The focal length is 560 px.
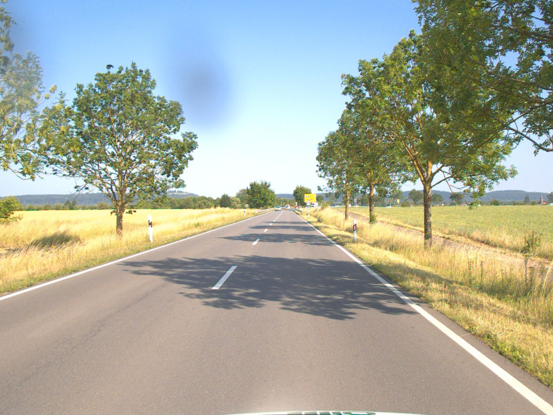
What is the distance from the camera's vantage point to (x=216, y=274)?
12.6 meters

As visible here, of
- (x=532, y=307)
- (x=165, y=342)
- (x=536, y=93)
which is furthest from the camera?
(x=532, y=307)

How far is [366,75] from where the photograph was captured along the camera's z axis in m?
20.8

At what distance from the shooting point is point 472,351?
5835mm

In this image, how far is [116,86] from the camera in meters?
27.7

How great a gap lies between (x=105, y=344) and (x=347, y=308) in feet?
12.0

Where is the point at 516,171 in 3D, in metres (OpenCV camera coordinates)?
(8.81, -1.26, 20.08)

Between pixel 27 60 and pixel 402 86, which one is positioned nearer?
pixel 27 60

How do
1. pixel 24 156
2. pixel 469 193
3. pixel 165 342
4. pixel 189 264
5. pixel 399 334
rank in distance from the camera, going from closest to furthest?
pixel 165 342, pixel 399 334, pixel 24 156, pixel 189 264, pixel 469 193

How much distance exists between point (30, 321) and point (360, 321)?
443 cm

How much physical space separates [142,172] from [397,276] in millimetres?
16098

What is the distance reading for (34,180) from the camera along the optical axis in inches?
503

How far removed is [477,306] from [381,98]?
13.0 m

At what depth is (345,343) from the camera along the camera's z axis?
20.6 feet

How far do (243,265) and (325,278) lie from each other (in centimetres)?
332

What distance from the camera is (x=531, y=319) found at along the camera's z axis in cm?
841

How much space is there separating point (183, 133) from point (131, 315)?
21750 millimetres

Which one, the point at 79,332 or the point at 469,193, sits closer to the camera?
the point at 79,332

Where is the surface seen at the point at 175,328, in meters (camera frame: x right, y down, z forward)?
(-1.28, 1.45, 7.10)

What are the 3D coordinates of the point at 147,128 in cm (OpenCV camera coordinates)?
(-668, -390, 2924)

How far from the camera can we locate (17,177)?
12707mm

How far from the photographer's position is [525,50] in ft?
28.4

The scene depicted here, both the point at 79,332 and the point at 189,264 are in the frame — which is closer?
the point at 79,332
